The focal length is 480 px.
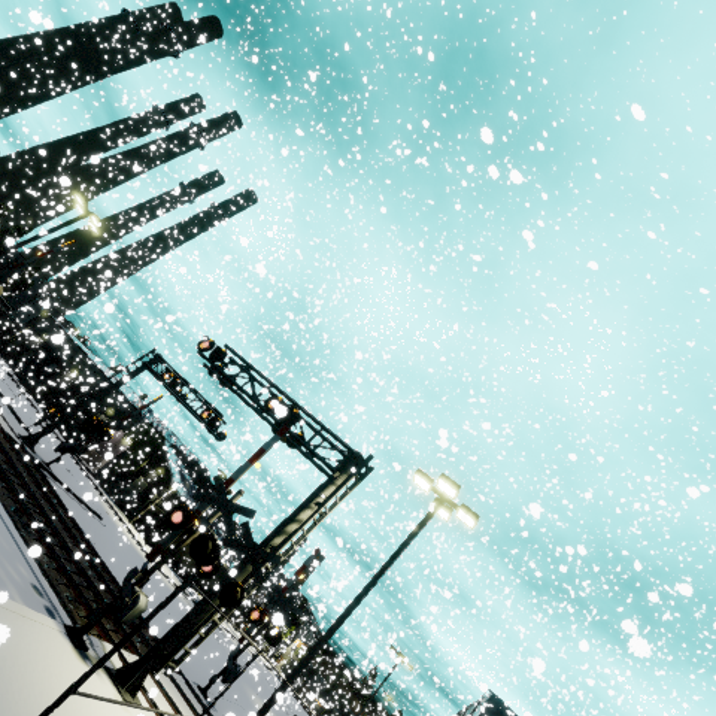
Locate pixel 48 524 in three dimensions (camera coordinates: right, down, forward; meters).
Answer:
(-11.91, 6.40, 18.44)

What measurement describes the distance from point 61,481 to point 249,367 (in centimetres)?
1912

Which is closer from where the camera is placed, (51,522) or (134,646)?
(134,646)

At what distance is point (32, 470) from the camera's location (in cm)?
2272

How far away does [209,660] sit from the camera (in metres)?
31.5

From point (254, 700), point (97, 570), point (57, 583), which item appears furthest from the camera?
point (254, 700)

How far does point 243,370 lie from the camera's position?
18.3m

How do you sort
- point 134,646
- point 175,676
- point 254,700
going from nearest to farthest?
point 134,646 → point 175,676 → point 254,700

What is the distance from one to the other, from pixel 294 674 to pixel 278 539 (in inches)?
137

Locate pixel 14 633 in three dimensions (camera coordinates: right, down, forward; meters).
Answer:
(-6.58, 5.27, 9.19)

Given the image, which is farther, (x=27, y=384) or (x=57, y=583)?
(x=27, y=384)

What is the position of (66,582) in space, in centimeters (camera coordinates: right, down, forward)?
(-912, 702, 1499)

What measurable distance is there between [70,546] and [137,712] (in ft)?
33.4

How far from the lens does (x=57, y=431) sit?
2148 inches

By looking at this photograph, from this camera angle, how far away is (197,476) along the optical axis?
64.0 metres

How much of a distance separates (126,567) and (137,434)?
1139 inches

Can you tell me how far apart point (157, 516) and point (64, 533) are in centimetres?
4061

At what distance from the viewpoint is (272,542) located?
14.3 metres

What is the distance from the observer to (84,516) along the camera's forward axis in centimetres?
2914

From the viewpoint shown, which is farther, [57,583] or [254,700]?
[254,700]

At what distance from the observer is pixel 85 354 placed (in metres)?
63.5

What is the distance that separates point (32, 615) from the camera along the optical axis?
10.5 metres

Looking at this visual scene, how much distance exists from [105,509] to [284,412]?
1717 inches
